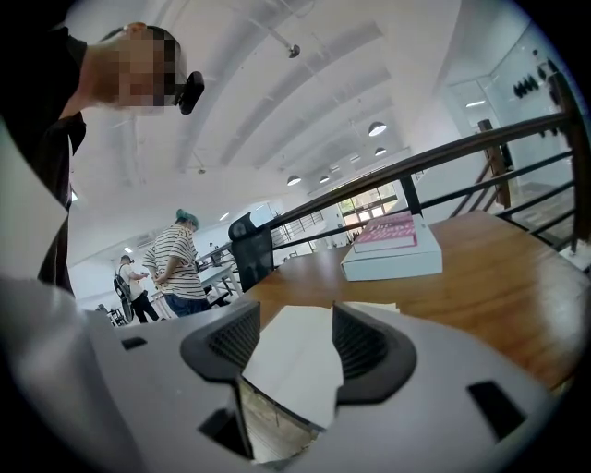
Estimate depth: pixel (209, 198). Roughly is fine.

168 inches

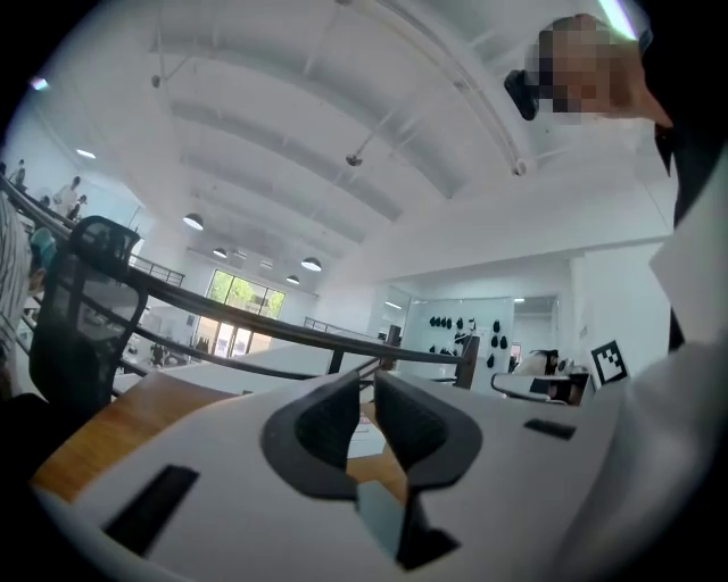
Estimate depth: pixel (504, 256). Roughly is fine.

64 inches

